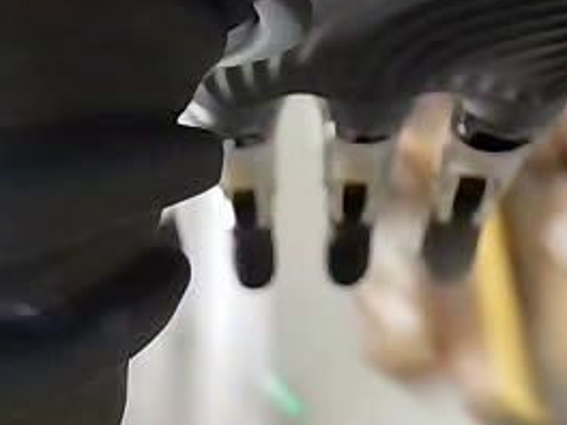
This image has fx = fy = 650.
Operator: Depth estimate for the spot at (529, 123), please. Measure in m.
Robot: Close to 0.128 meters.
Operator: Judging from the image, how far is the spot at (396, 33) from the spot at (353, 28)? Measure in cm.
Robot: That's roughly 0.6 centimeters.
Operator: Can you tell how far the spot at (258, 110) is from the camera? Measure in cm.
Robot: Approximately 13.0 centimeters.
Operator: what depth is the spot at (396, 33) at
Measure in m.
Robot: 0.101 meters or so.
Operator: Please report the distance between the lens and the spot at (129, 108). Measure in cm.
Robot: Maybe 6.6 centimeters.
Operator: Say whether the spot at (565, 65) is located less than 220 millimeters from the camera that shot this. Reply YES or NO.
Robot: YES
